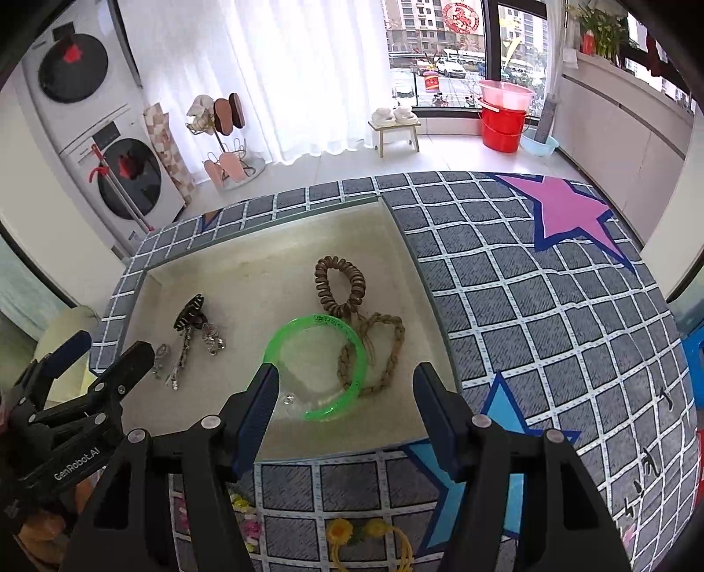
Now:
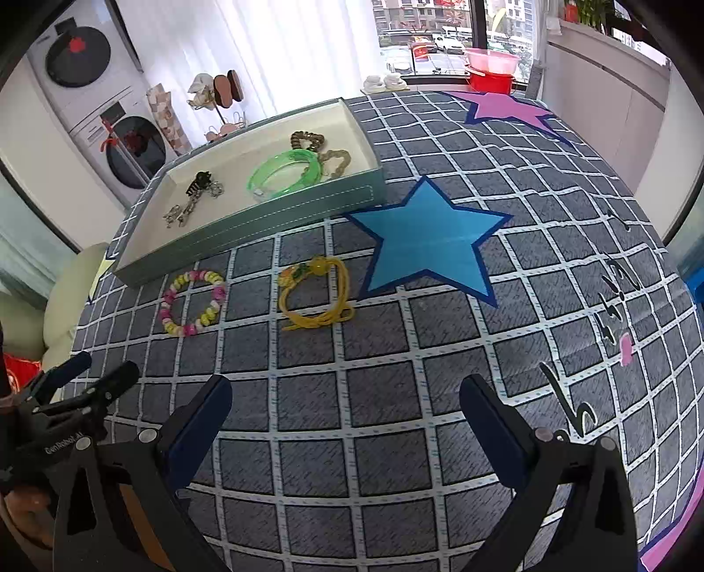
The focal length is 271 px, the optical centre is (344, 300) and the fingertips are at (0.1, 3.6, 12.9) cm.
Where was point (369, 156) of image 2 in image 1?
[433, 335]
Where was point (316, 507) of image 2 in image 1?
out of view
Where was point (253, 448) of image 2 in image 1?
out of view
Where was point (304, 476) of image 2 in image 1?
out of view
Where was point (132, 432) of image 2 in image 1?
out of view
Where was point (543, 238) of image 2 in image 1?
[600, 453]
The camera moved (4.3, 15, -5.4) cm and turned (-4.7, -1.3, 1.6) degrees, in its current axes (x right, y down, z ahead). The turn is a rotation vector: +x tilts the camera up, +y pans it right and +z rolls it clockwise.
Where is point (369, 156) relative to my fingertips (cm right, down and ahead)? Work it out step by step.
Match in image 1: (433, 335)
Lens distortion: too large to triangulate
Depth by eye ~ 22.4 cm
Right of the camera ~ 2.3 cm
Down from the camera ~ -13.3 cm
Offset = (right, down, depth) - fingertips = (2.3, -13.3, 22.4) - (0.1, 3.6, 12.9) = (2.2, -16.9, 9.5) cm
Is that point where the fingertips would close? no
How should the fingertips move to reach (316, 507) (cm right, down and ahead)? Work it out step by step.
Match in image 1: out of view, so can't triangulate
Depth by eye ~ 11.3 cm
Right of the camera ~ -1.5 cm
Down from the camera ~ 11.1 cm
Offset = (right, down, depth) - fingertips = (-1.5, 11.1, 11.3) - (0.1, 3.6, 12.9) = (-1.6, 7.5, -1.6) cm
Is that point where the fingertips would close? no
